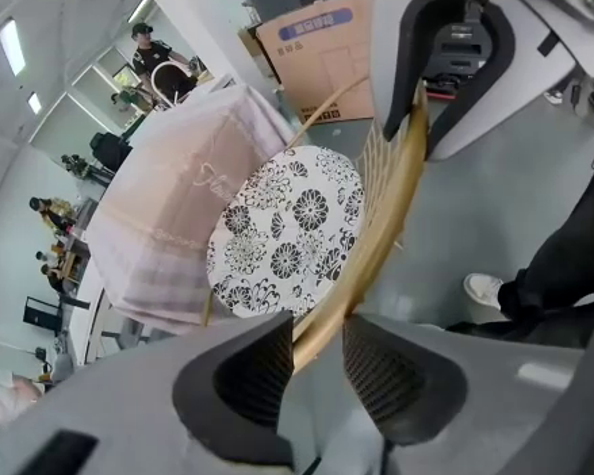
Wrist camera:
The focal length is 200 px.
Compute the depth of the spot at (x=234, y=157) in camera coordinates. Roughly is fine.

approximately 0.49 meters

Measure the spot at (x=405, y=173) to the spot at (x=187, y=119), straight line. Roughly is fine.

approximately 0.67 meters

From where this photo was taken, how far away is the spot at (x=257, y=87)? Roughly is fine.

approximately 1.30 meters

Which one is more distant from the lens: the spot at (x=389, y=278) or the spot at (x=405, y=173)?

the spot at (x=389, y=278)

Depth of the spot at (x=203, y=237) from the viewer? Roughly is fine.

approximately 0.47 meters

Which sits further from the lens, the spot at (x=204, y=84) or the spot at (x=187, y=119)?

the spot at (x=204, y=84)

